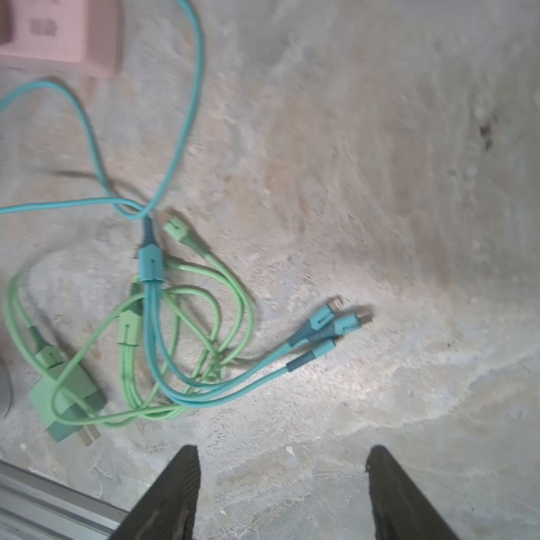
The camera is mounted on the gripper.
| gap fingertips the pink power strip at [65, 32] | 23.9 cm |
